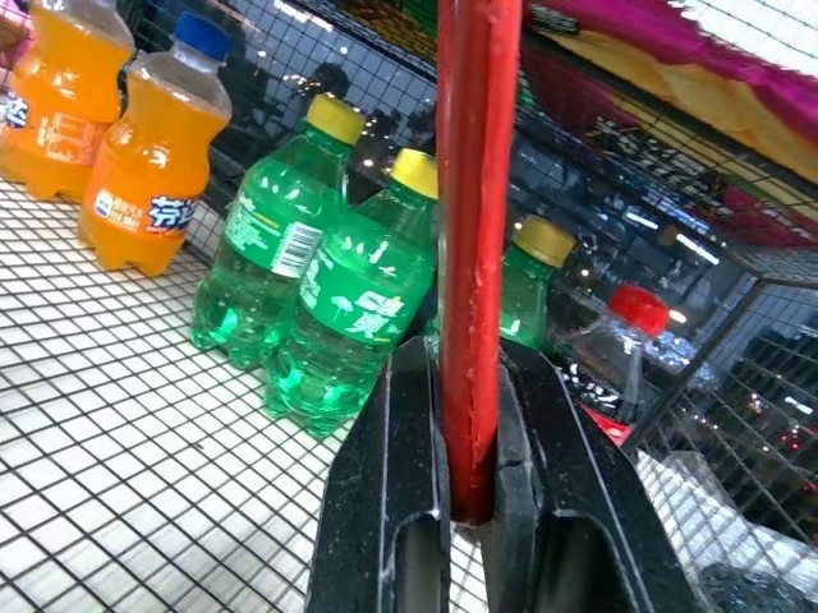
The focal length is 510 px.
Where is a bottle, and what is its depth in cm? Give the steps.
Position in the image: (290, 197)
Endpoints: (216, 345), (342, 104)
Apparent size = √((342 − 216)² + (345 − 104)²) = 272 px
True size ≈ 15.5 cm
Distance from the camera = focal length × true size ÷ apparent size = 510 × 15.5 ÷ 272 = 29.1 cm
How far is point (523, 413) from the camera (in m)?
0.071
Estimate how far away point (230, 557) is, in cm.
19.4
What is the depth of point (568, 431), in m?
0.068
